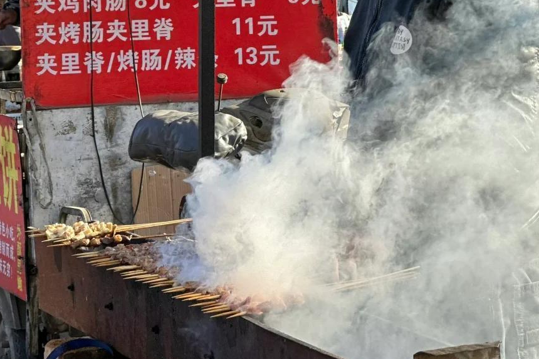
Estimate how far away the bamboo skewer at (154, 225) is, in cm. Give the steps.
Endpoints: (118, 228), (191, 220)
True size ≈ 28.4 cm
Size in the image = sqrt((191 - 118)^2 + (228 - 220)^2) = 73 px
Focal length ≈ 1020 px
Distance = focal length * true size / size in the image = 1020 * 28.4 / 73 = 396.8 cm
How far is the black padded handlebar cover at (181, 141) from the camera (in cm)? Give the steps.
Endpoints: (129, 139), (245, 143)
True size ≈ 38.4 cm
Size in the image = sqrt((245 - 129)^2 + (143 - 139)^2) = 116 px
Distance = focal length * true size / size in the image = 1020 * 38.4 / 116 = 337.7 cm
